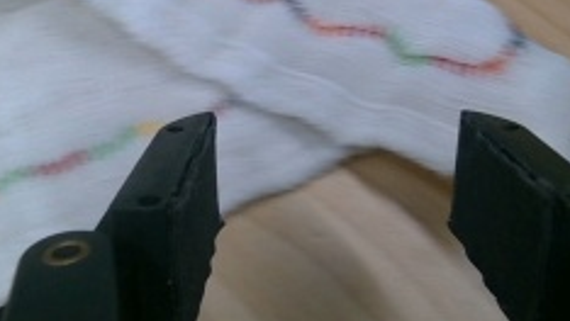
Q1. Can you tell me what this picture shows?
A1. A close-up, slightly blurry view of white cloth with colourful stitched lines lying on a light wooden surface, with two black gripper fingers in the foreground.

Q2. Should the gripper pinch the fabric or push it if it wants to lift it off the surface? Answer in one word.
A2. Pinch

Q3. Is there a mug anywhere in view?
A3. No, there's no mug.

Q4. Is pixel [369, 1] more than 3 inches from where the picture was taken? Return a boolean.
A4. True

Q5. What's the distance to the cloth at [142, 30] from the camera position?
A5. 5.9 inches.

